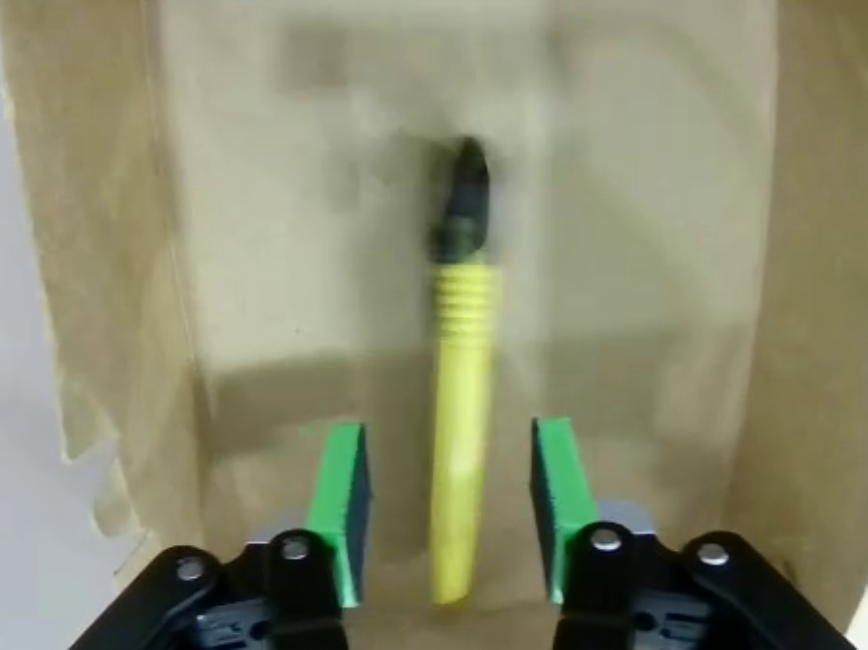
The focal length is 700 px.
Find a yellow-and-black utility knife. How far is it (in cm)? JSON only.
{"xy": [461, 368], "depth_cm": 18.5}
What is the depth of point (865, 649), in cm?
16.1
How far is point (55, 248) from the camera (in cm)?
10.8
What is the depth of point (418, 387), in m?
0.21
